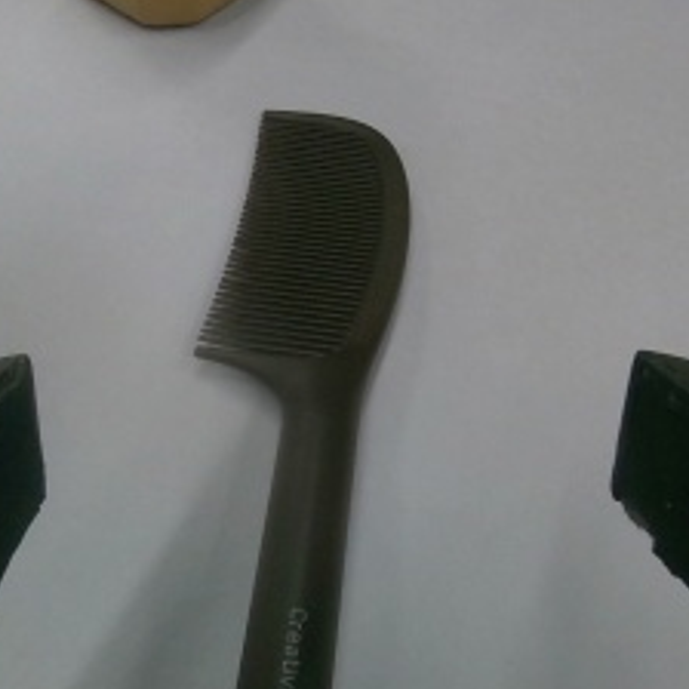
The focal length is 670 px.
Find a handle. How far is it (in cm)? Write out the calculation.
Position in the image: (287, 669)
Edges: (262, 552), (342, 562)
Span in pixels = √((342 - 262)² + (562 - 552)²) = 81 px
True span ≈ 1.7 cm
Depth = focal length · true span / span in pixels = 670 · 1.7 / 81 = 14.1 cm
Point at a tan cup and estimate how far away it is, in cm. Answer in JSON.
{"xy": [155, 4], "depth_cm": 24.4}
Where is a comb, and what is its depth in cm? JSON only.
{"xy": [302, 302], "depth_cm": 18.7}
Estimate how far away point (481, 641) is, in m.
0.153
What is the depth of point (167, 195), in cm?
21.4
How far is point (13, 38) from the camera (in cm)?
24.8
